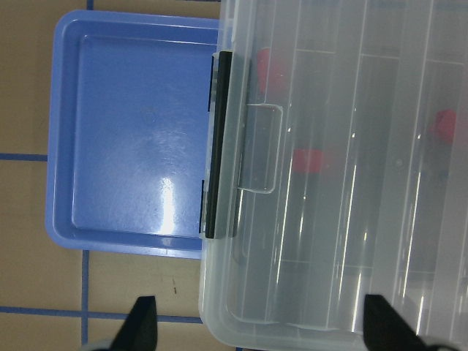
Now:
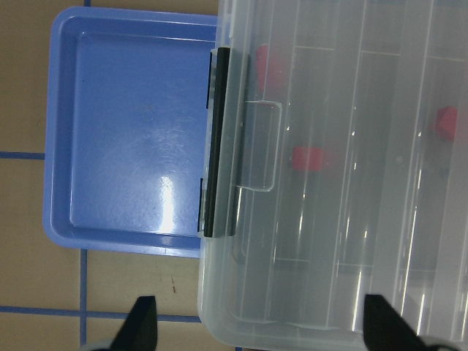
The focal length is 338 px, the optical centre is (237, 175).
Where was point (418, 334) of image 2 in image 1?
[418, 334]
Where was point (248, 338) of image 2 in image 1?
[249, 339]
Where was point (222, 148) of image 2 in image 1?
[224, 150]
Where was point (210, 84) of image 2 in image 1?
[212, 87]
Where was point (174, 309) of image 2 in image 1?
[175, 310]
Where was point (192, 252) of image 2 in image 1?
[193, 253]
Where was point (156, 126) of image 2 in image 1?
[157, 128]
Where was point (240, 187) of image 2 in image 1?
[241, 189]
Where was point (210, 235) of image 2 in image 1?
[212, 237]
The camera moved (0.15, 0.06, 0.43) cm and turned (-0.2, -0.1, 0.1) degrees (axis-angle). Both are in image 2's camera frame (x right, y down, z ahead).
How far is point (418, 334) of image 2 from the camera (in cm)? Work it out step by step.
Same point in image 1: (418, 334)
Lens distortion: small
Corrected for the turn = (418, 334) rotated by (0.2, 0.1, -0.1) degrees = (419, 332)
Shift in y = 332 - 334 = -2 px, too small to triangulate
Depth ≈ 34.1 cm
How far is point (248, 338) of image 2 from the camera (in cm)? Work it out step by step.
Same point in image 1: (249, 339)
Lens distortion: small
Corrected for the turn = (249, 339) rotated by (0.2, 0.1, -0.1) degrees = (250, 338)
Shift in x = 250 - 248 = 2 px, too small to triangulate
Depth ≈ 32.4 cm
